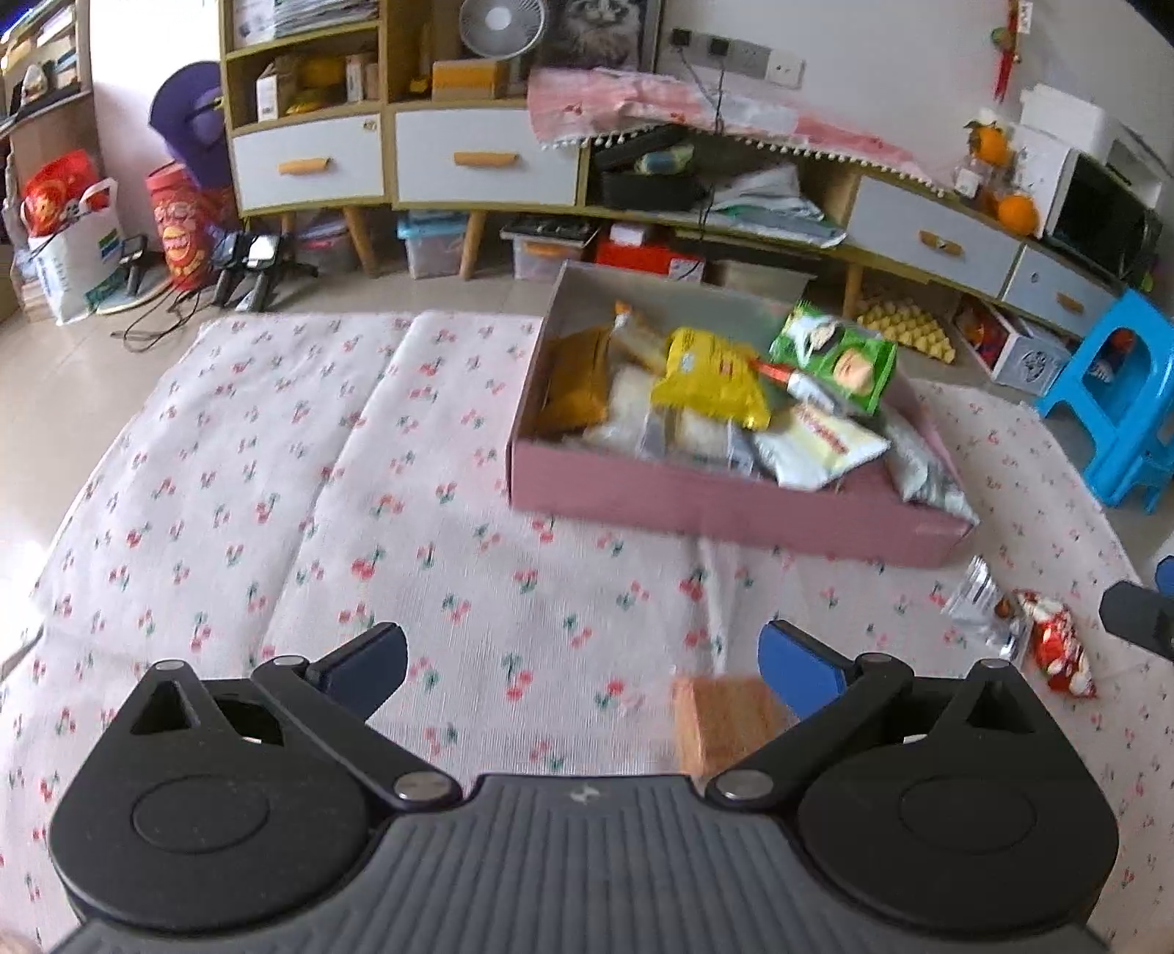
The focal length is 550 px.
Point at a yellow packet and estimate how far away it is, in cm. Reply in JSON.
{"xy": [711, 379], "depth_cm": 28.7}
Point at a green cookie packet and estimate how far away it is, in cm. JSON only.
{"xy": [858, 362], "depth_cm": 29.2}
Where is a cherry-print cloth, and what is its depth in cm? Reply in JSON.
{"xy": [307, 485], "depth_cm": 27.0}
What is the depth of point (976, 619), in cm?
23.8
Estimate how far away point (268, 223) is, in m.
0.988
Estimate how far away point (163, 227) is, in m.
0.952
